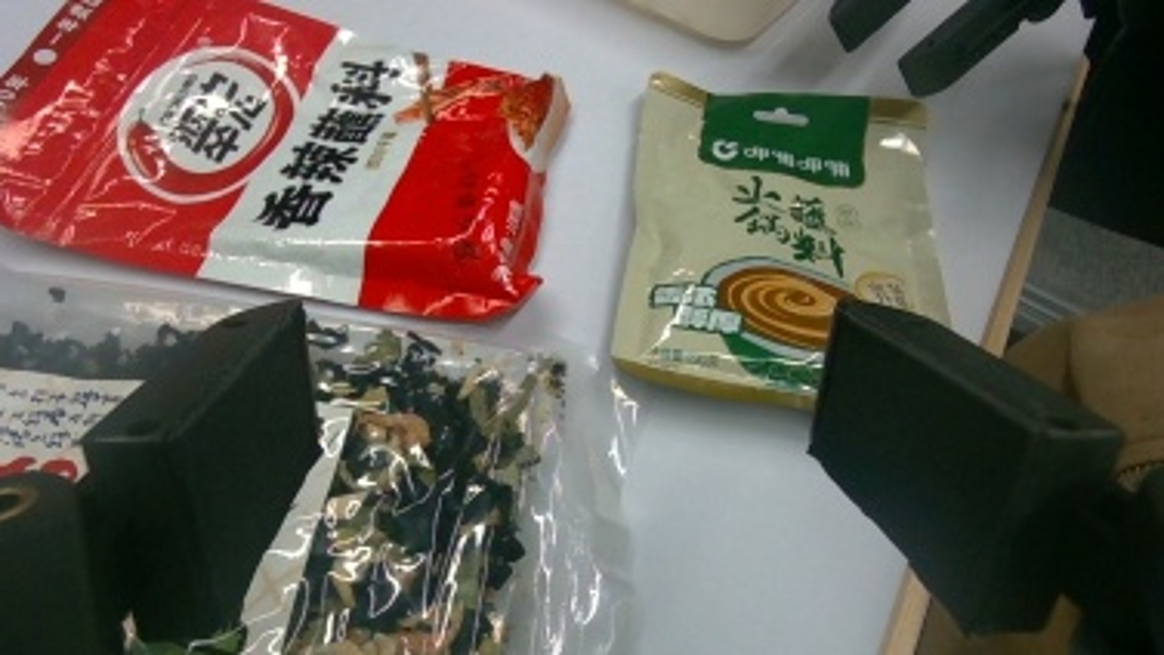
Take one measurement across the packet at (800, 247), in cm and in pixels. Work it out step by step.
Physical size ≈ 13.0 cm
Opposite edges: (636, 230), (937, 262)
Size in the image = √((937 − 636)² + (262 − 230)²) = 303 px
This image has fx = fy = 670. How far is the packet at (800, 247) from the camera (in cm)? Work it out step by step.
Distance from the camera = focal length × physical size ÷ size in the image = 670 × 13.0 ÷ 303 = 28.7 cm
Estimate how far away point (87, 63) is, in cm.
26.9
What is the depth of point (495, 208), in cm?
24.5
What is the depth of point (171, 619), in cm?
7.4
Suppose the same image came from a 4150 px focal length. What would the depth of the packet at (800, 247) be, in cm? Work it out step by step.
Distance from the camera = focal length × physical size ÷ size in the image = 4150 × 13.0 ÷ 303 = 178.1 cm
